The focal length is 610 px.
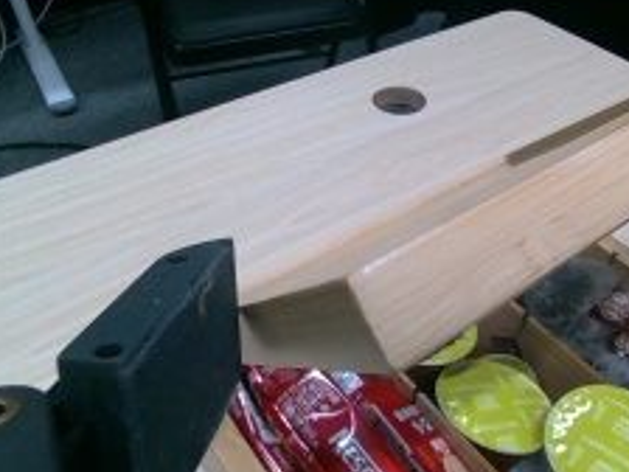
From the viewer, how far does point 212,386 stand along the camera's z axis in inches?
3.61

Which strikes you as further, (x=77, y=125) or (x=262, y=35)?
(x=77, y=125)

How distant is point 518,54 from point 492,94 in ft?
0.292

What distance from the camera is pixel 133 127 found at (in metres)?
1.668

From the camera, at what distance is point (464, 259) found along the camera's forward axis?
0.077 m

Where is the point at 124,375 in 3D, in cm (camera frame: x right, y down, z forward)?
(-2.0, 1.5, 6.8)

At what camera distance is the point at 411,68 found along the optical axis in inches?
23.64

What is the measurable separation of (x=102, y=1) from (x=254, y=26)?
1297 millimetres

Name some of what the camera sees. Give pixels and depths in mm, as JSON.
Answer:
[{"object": "red sachets", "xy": [380, 467], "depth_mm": 222}]

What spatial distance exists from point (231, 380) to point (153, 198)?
0.387 metres

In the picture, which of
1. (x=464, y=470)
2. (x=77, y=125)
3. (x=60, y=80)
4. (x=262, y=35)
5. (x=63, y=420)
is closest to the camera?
(x=63, y=420)

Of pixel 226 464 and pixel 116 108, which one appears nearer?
pixel 226 464

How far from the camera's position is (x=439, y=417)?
0.241 m

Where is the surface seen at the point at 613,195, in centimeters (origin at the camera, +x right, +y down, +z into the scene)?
(4.5, -0.6, 8.6)

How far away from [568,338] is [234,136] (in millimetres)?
328

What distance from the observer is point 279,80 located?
1.802 meters

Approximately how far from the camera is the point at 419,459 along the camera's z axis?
229mm

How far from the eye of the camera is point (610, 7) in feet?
3.842
